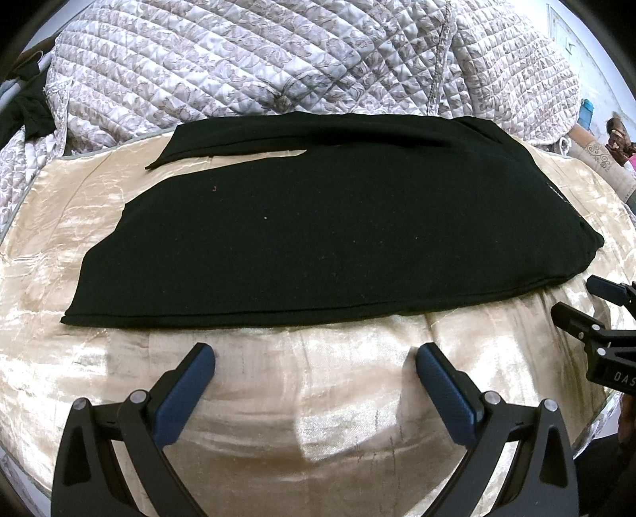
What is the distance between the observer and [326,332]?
0.113 meters

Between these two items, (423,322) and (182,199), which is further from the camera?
(182,199)

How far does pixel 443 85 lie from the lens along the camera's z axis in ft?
1.055

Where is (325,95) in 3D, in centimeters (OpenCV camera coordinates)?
(1.9, -30.0, 33.4)

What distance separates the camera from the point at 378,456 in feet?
0.250

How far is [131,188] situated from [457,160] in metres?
0.366

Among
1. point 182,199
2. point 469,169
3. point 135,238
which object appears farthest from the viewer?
point 469,169

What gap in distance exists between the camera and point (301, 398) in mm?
93

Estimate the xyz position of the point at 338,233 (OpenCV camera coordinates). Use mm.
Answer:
(15, -24, 149)

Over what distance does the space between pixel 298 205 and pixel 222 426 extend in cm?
14.2

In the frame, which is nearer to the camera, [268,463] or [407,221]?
[268,463]

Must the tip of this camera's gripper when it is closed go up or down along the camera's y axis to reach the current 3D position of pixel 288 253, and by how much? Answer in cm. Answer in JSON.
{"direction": "up", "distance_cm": 4.6}

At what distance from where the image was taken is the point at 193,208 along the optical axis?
166mm

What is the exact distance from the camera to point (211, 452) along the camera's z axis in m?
0.076

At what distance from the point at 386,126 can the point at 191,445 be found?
0.310 meters

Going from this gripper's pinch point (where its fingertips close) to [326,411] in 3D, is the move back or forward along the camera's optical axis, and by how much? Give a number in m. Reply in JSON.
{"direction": "back", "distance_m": 0.041}

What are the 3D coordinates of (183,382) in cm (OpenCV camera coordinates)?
(-4.9, 4.1, 7.5)

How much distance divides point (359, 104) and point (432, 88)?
160 millimetres

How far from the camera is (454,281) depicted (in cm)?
12.5

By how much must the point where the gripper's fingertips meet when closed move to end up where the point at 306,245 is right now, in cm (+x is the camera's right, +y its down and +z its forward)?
(-0.4, -5.1, 1.2)

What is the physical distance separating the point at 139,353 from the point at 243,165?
0.179 metres

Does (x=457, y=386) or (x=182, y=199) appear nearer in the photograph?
(x=457, y=386)

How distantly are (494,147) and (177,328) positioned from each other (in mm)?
428

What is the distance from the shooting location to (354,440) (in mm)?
81

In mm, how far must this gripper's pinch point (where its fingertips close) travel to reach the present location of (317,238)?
58

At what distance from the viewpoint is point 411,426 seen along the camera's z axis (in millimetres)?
83

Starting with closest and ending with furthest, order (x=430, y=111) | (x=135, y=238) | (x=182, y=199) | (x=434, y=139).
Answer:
(x=135, y=238) < (x=182, y=199) < (x=434, y=139) < (x=430, y=111)
